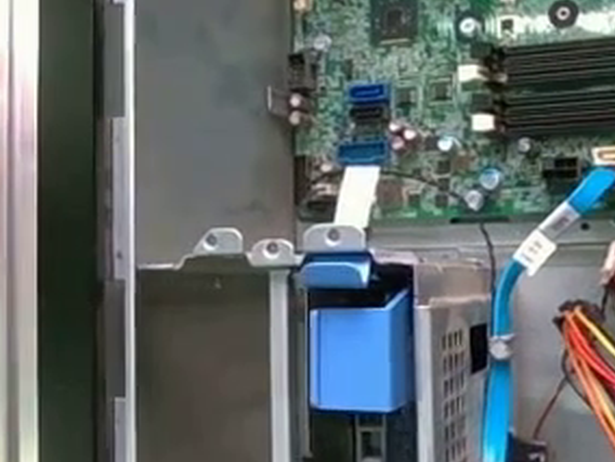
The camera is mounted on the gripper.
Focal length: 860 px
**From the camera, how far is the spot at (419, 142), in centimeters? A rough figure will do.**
~36 centimeters

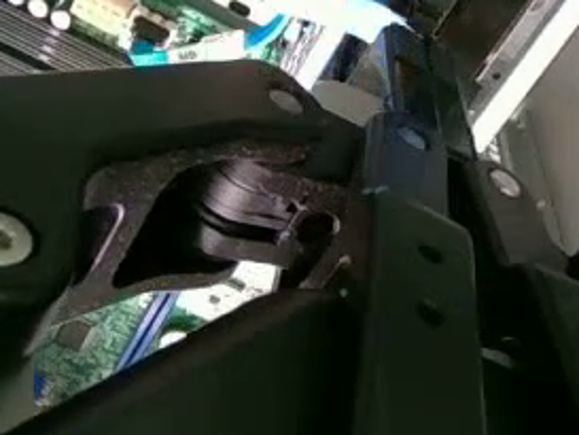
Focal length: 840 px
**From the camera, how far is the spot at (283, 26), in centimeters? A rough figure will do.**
~26 centimeters

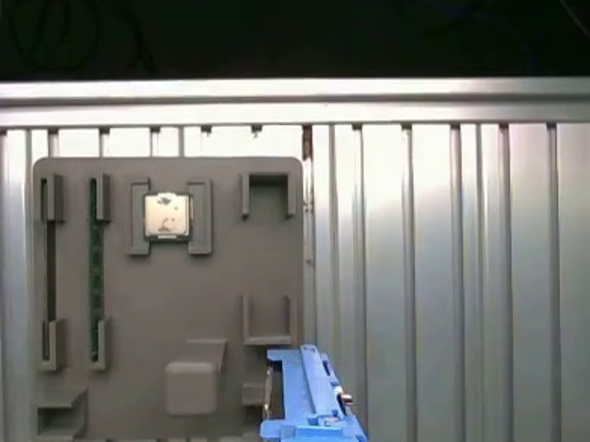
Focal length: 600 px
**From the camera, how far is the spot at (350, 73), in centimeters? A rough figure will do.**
~133 centimeters

